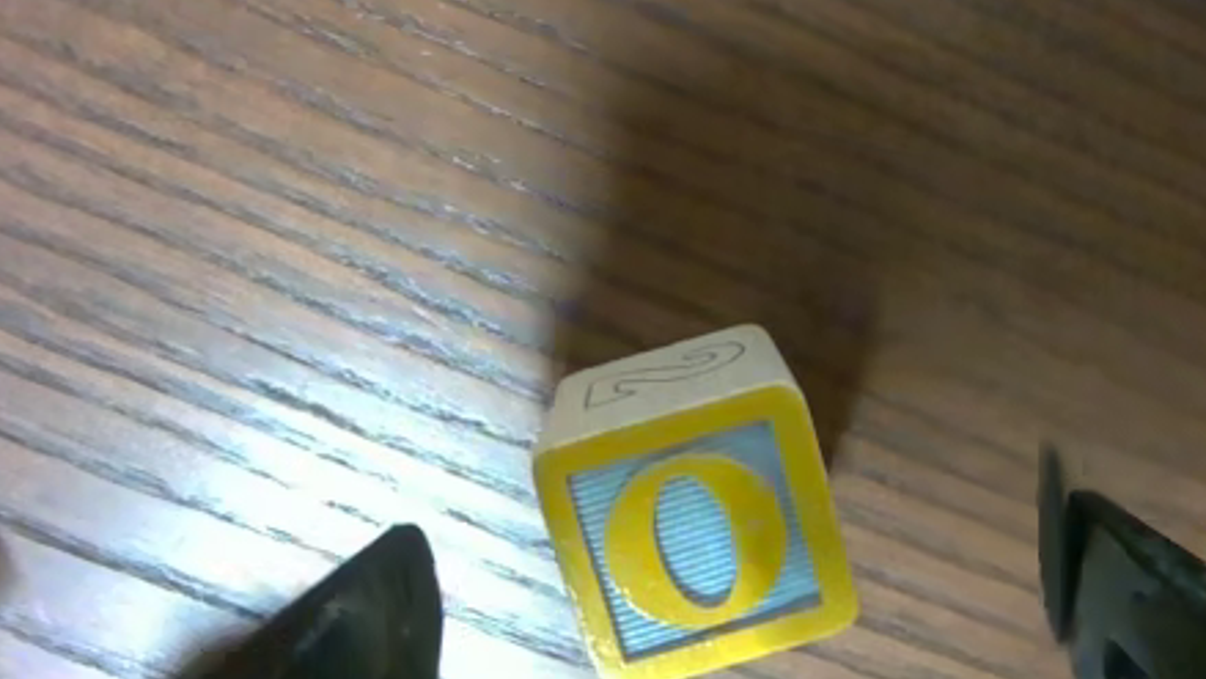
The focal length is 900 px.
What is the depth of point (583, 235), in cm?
11.9
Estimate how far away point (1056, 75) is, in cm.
12.1
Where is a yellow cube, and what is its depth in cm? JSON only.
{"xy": [679, 454], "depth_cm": 9.1}
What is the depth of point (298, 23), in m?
0.113
